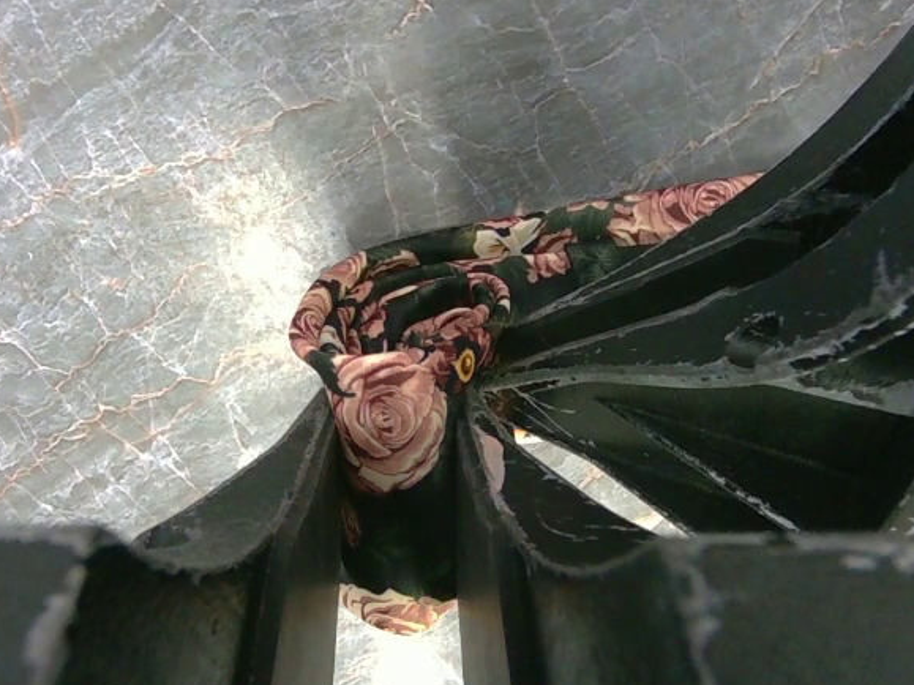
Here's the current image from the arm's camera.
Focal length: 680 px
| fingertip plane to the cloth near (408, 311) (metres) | 0.025 |
